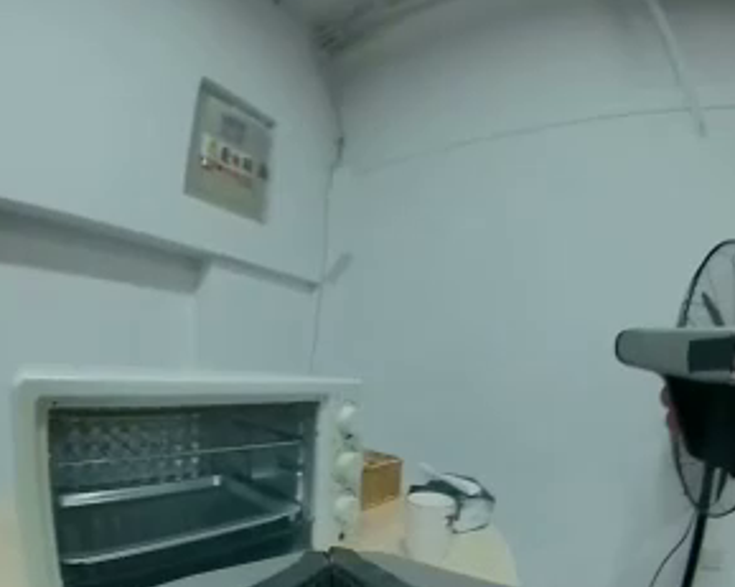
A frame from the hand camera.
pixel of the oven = x=181, y=489
